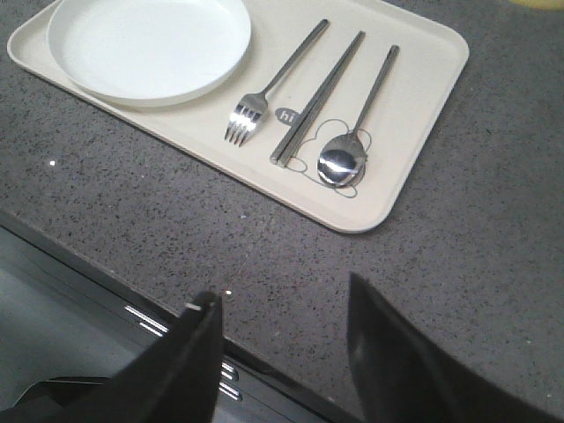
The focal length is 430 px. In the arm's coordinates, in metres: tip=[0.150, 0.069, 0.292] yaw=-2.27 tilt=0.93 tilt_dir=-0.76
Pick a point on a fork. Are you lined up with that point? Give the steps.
Fork: pixel (251, 107)
Going straight down, the gripper lands at: (269, 412)
Error right in the picture ~ -0.017 m
Error up in the picture ~ 0.231 m
Picture right, in the arm's axes = (cos(yaw), sin(yaw)) = (cos(-2.27), sin(-2.27)) = (-0.644, -0.765)
Picture up, in the arm's axes = (-sin(yaw), cos(yaw)) = (0.765, -0.644)
Move = error right * picture right + error up * picture up = -0.017 * (-0.644, -0.765) + 0.231 * (0.765, -0.644) = (0.188, -0.136) m
Goal = tip + move = (0.150, 0.069) + (0.188, -0.136) = (0.338, -0.067) m
Length of the move = sqrt(0.188**2 + (-0.136)**2) = 0.232 m
Lined up (within 0.02 m)? 0.232 >= 0.02, so no
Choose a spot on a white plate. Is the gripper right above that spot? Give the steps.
White plate: pixel (134, 52)
Going straight down, the gripper lands at: (269, 412)
Error right in the picture ~ -0.128 m
Error up in the picture ~ 0.304 m
Picture right, in the arm's axes = (cos(yaw), sin(yaw)) = (cos(-2.27), sin(-2.27)) = (-0.644, -0.765)
Picture up, in the arm's axes = (-sin(yaw), cos(yaw)) = (0.765, -0.644)
Move = error right * picture right + error up * picture up = -0.128 * (-0.644, -0.765) + 0.304 * (0.765, -0.644) = (0.315, -0.098) m
Goal = tip + move = (0.150, 0.069) + (0.315, -0.098) = (0.465, -0.029) m
Length of the move = sqrt(0.315**2 + (-0.098)**2) = 0.330 m
Lined up (within 0.02 m)? 0.330 >= 0.02, so no
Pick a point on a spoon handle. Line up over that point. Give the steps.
Spoon handle: pixel (394, 48)
Going straight down, the gripper lands at: (269, 412)
Error right in the picture ~ 0.124 m
Error up in the picture ~ 0.328 m
Picture right, in the arm's axes = (cos(yaw), sin(yaw)) = (cos(-2.27), sin(-2.27)) = (-0.644, -0.765)
Picture up, in the arm's axes = (-sin(yaw), cos(yaw)) = (0.765, -0.644)
Move = error right * picture right + error up * picture up = 0.124 * (-0.644, -0.765) + 0.328 * (0.765, -0.644) = (0.171, -0.306) m
Goal = tip + move = (0.150, 0.069) + (0.171, -0.306) = (0.321, -0.237) m
Length of the move = sqrt(0.171**2 + (-0.306)**2) = 0.351 m
Lined up before moving (within 0.02 m)? 0.351 >= 0.02, so no
